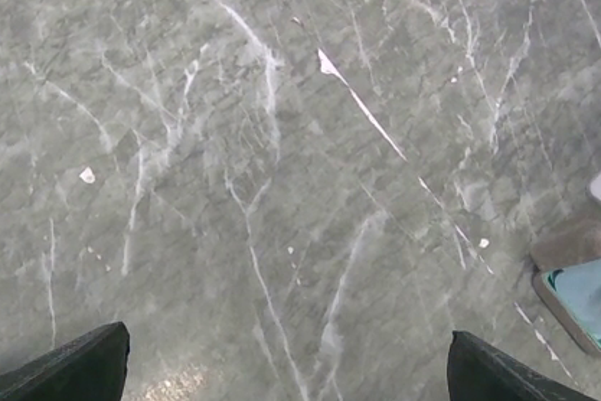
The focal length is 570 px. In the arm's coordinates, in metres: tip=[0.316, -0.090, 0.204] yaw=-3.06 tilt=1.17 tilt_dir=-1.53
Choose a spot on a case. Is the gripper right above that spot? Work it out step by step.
Case: at (600, 303)
Where the gripper would land: (266, 396)
Offset right in the image: about 0.217 m
Offset up in the image: about 0.064 m
Image right, in the arm's axes = (cos(yaw), sin(yaw)) = (cos(-3.06), sin(-3.06)) = (-0.997, -0.082)
Image up, in the arm's axes = (-sin(yaw), cos(yaw)) = (0.082, -0.997)
Move = offset right * image right + offset up * image up = 0.217 * (-0.997, -0.082) + 0.064 * (0.082, -0.997) = (-0.211, -0.082) m
Goal = tip + move = (0.316, -0.090) + (-0.211, -0.082) = (0.105, -0.172) m
Length of the move = sqrt((-0.211)^2 + (-0.082)^2) = 0.226 m
Lined up (within 0.02 m)? 0.226 >= 0.02, so no
